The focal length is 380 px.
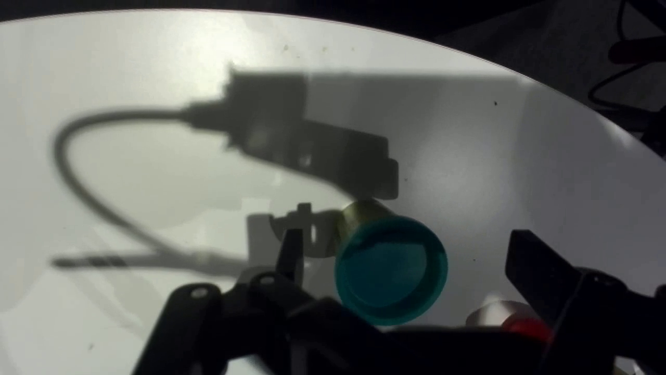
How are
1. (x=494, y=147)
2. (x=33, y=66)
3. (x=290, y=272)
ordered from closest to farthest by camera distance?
(x=290, y=272) → (x=33, y=66) → (x=494, y=147)

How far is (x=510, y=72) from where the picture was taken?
0.211 metres

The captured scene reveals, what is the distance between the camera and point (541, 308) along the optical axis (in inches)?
5.24

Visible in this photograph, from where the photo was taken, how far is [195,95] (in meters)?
0.190

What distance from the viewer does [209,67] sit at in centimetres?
18.8

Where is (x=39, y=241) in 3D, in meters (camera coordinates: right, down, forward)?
(-0.151, 0.027, 0.195)

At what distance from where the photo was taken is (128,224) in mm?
200

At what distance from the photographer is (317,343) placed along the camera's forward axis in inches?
3.36

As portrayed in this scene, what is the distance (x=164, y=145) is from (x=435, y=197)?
15.0cm

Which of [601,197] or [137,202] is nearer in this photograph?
[137,202]

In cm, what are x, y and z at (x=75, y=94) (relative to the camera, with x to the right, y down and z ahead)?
(-12.3, -4.6, 18.2)

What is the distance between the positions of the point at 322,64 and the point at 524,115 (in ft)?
0.389

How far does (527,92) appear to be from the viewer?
214mm

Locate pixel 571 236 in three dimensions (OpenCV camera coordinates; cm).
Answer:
(15.0, 2.9, 24.2)

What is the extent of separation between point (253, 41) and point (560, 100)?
173 mm

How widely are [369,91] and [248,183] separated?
0.080 metres

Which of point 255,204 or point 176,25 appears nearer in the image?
point 176,25

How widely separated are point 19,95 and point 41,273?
90 millimetres

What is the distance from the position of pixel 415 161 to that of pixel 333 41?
0.256 feet

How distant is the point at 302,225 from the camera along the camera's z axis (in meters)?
0.214

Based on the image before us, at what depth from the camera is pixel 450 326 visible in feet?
0.806

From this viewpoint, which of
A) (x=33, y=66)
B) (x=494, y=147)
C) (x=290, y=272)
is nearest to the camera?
(x=290, y=272)
